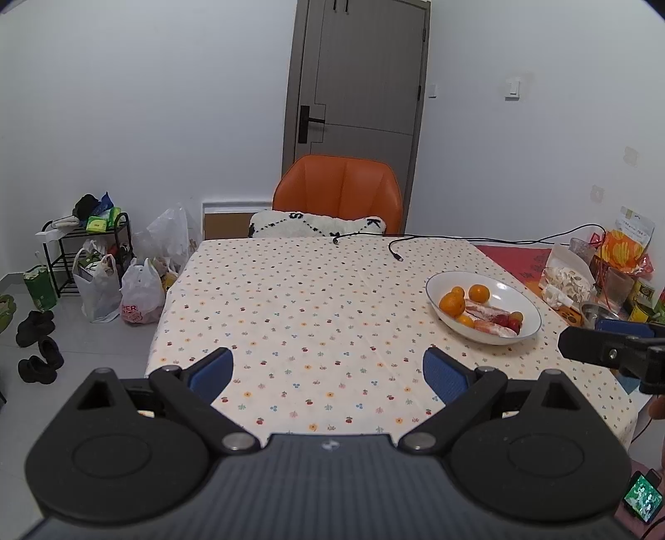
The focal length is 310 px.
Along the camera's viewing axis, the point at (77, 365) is 113.9 cm out.
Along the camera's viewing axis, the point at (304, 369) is 35.2 cm out.
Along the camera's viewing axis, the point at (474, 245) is 83.1 cm out.
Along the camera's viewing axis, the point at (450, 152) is 157.5 cm out.
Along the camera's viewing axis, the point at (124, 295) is 134.8 cm out.
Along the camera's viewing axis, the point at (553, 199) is 94.7 cm out.
